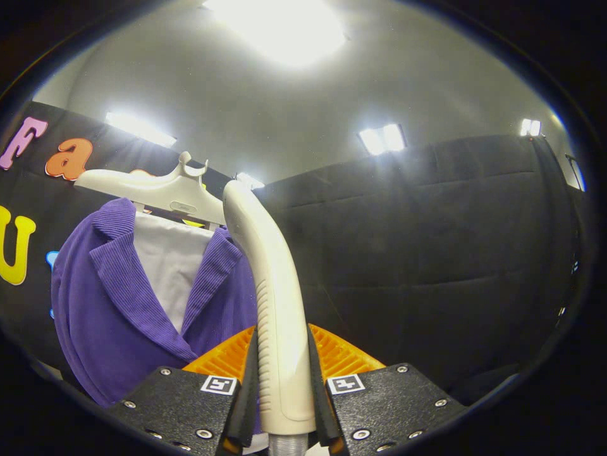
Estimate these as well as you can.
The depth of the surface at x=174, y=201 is 29 centimetres.
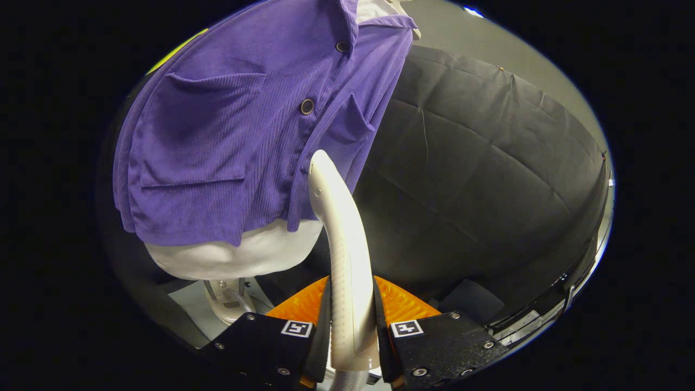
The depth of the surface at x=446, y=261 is 59 centimetres.
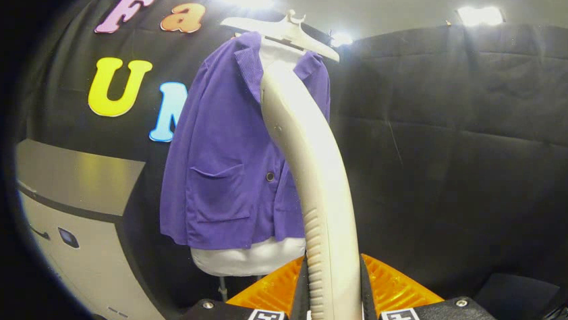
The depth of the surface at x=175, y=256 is 89 centimetres.
